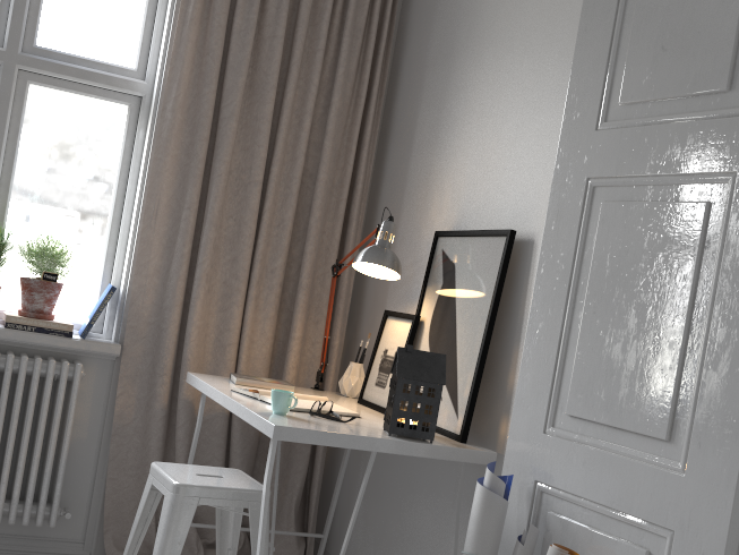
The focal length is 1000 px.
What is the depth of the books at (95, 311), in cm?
370.8
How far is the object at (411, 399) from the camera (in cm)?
274.8
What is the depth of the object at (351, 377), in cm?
363.6
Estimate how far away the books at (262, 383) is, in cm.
347.4
